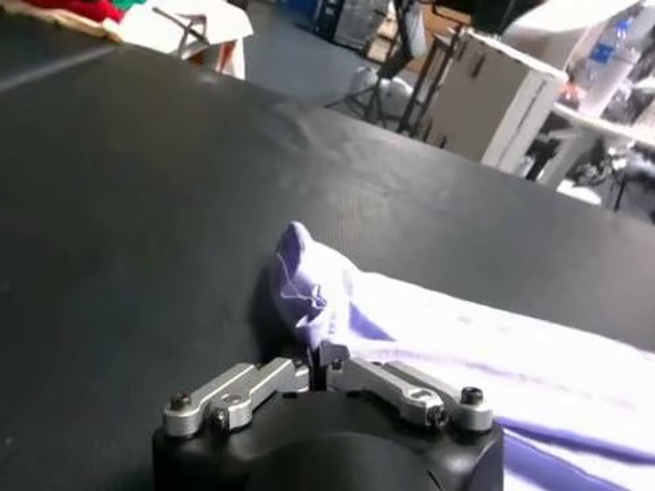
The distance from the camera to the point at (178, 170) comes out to 340 mm.
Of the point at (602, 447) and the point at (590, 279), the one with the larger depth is the point at (590, 279).
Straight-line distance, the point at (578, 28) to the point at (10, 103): 2420 mm.
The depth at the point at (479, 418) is 163 mm.
